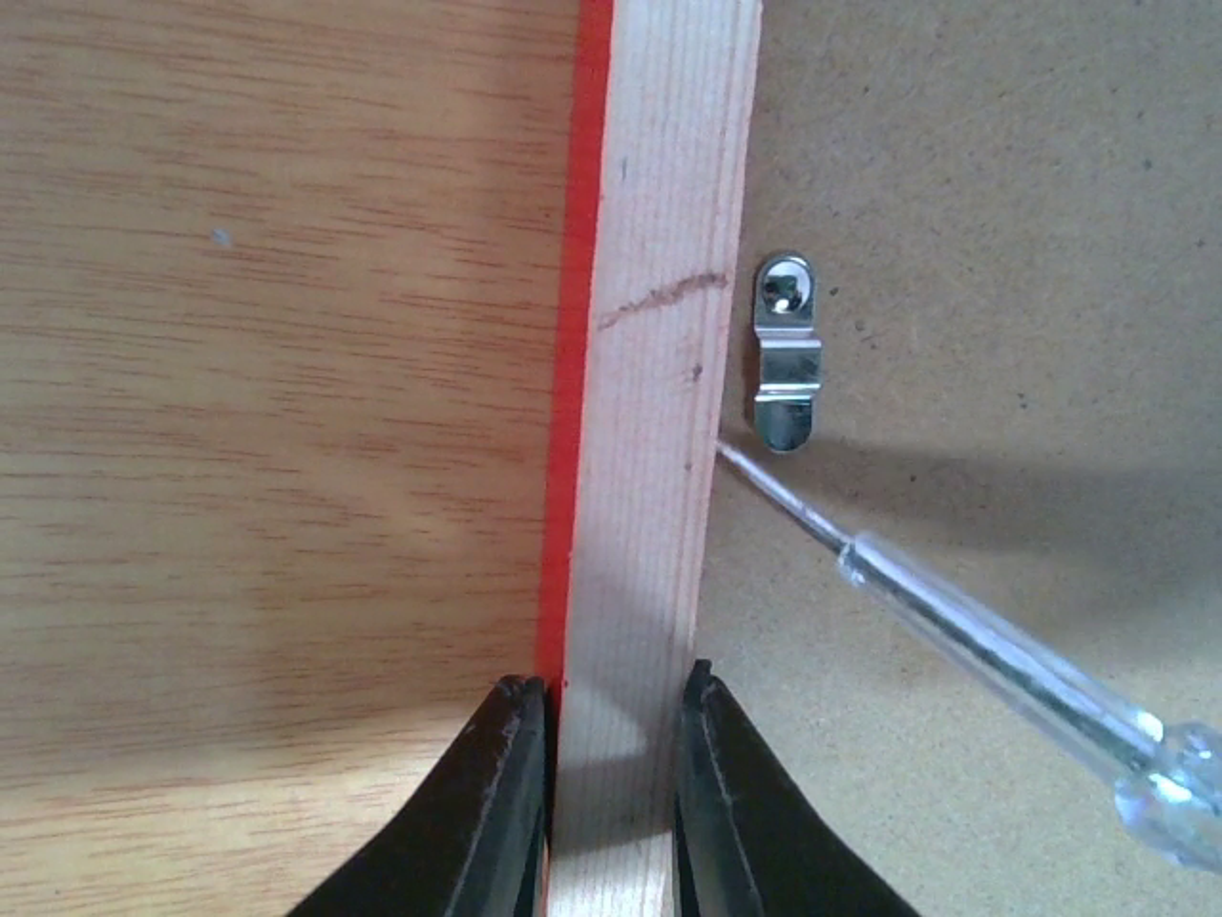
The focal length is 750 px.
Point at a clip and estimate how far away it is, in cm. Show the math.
Position in the image: (785, 354)
Edges: (788, 253), (788, 449)
Size in pixels = 449 - 253 = 196 px
Physical size ≈ 2.4 cm
Distance from the camera = focal length * physical size / size in pixels = 750 * 2.4 / 196 = 9.2 cm
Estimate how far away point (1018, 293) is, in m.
0.098
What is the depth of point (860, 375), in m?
0.096
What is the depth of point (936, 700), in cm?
11.2
